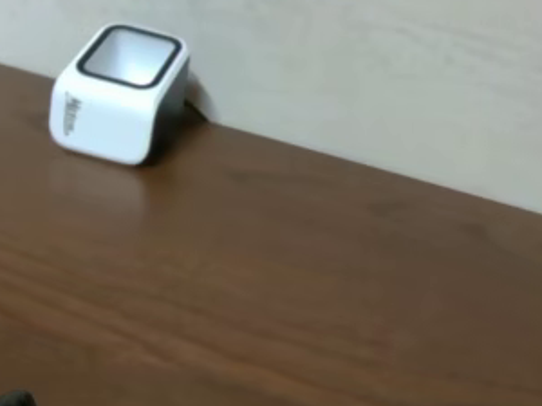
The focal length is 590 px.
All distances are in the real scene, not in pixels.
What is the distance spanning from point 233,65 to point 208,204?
0.18 metres

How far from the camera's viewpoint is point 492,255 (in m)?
0.49

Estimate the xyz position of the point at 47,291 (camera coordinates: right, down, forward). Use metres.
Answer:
(-0.131, 0.053, 0.360)

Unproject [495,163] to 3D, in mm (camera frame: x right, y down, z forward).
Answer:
(226, -40, 568)

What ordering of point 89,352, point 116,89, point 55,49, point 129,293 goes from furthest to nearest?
point 55,49, point 116,89, point 129,293, point 89,352

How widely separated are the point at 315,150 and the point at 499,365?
1.021 ft

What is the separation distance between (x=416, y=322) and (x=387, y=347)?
0.125 feet

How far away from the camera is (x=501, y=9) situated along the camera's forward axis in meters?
0.51

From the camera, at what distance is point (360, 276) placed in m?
0.42

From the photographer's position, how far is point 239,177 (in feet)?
1.74

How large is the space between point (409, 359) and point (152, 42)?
1.178ft

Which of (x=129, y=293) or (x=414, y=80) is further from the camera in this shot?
(x=414, y=80)

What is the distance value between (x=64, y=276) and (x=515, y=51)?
1.391ft

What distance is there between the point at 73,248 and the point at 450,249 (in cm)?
29.3

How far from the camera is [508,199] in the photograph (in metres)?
0.58

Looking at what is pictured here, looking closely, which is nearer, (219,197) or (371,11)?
(219,197)

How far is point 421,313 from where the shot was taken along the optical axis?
40.0 centimetres

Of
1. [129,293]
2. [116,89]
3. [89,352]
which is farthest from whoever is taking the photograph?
[116,89]

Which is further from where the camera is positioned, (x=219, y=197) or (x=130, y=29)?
(x=130, y=29)

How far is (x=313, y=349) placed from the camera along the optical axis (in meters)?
0.35

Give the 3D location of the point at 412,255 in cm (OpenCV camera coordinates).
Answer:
(11.6, 4.3, 46.6)

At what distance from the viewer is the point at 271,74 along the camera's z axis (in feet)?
1.93

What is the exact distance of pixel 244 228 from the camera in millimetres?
459
